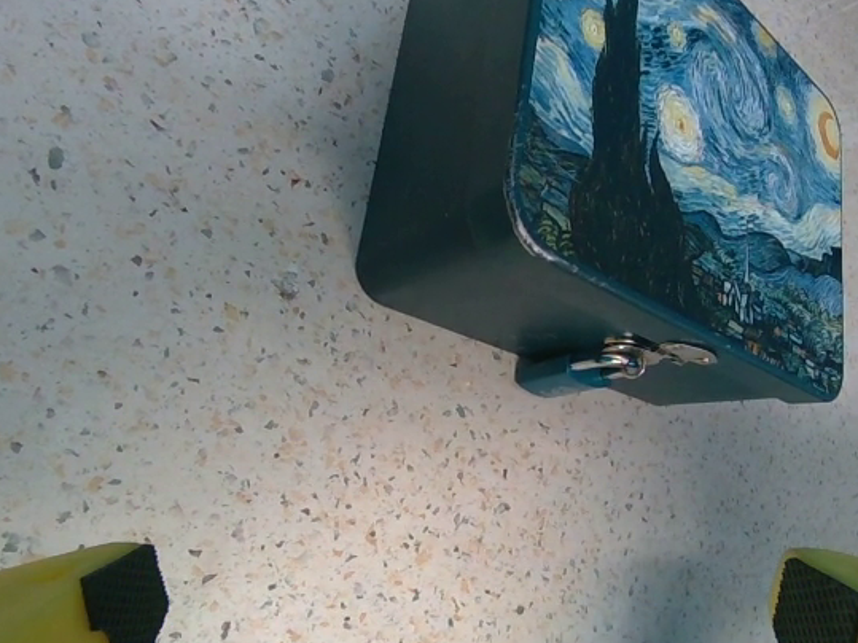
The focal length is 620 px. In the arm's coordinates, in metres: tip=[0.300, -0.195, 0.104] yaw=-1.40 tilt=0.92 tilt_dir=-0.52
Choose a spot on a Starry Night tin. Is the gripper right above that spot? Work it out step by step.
Starry Night tin: pixel (610, 161)
Going straight down, the gripper lands at: (241, 528)
Offset right in the picture ≈ 0.061 m
Offset up in the picture ≈ 0.094 m
Picture right, in the arm's axes = (cos(yaw), sin(yaw)) = (cos(-1.40), sin(-1.40)) = (0.170, -0.985)
Picture up, in the arm's axes = (-sin(yaw), cos(yaw)) = (0.985, 0.170)
Move = offset right × picture right + offset up × picture up = 0.061 × (0.170, -0.985) + 0.094 × (0.985, 0.170) = (0.103, -0.044) m
Goal = tip + move = (0.300, -0.195) + (0.103, -0.044) = (0.403, -0.239) m
Length of the move = √(0.103² + (-0.044)²) = 0.112 m
Lined up (within 0.02 m)? 0.112 ≥ 0.02, so no
